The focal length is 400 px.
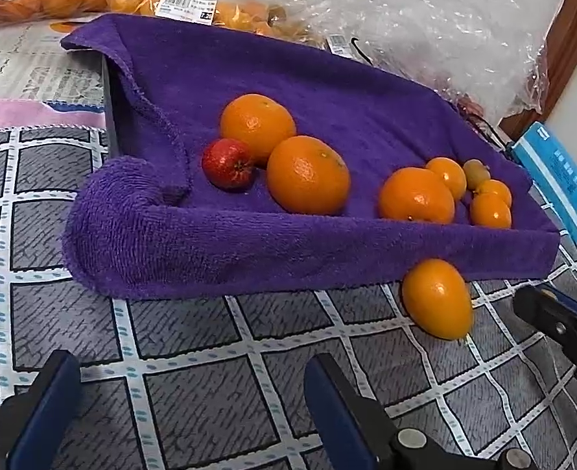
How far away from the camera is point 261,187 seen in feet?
0.648

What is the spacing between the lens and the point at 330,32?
36.9cm

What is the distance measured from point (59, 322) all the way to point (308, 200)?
4.56 inches

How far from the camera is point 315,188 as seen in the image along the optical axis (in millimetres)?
178

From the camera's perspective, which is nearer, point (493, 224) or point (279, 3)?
point (493, 224)

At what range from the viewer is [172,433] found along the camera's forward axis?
104 millimetres

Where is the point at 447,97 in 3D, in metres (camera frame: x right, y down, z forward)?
(0.197, -0.162, 0.432)

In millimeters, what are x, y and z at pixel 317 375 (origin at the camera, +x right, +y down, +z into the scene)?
(9, 38, 105)

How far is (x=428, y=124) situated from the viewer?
0.373 m

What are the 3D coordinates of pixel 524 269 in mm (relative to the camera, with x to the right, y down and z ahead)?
(179, 22, 260)

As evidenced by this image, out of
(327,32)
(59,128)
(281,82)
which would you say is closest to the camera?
(59,128)

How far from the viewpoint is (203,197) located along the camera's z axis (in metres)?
0.177

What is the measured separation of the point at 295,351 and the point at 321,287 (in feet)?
0.115

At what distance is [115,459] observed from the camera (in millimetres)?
91

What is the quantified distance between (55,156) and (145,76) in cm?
9.9

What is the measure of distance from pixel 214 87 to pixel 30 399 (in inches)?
9.39

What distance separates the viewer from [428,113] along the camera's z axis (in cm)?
37.6

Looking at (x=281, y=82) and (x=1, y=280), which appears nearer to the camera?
(x=1, y=280)

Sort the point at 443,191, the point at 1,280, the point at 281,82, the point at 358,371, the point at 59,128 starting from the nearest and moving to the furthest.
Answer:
1. the point at 1,280
2. the point at 358,371
3. the point at 59,128
4. the point at 443,191
5. the point at 281,82

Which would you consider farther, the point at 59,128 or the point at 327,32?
the point at 327,32

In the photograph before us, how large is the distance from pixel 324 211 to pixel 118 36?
16.3 cm

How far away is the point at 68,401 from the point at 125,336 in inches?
1.44

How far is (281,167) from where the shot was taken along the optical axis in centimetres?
17.9
